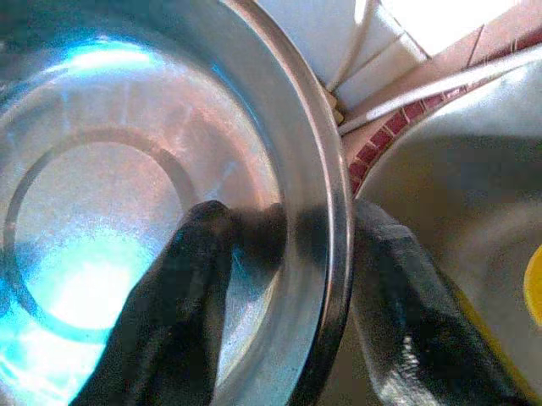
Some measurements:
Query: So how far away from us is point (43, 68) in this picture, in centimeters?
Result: 12.8 centimeters.
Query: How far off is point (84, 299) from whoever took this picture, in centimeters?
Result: 12.3 centimeters.
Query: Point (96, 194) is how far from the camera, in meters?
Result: 0.124 meters.
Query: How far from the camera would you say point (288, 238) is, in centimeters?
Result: 10.4 centimeters.
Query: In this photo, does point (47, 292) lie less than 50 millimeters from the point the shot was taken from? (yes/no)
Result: No.
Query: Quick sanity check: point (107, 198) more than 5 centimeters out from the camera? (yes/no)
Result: Yes.
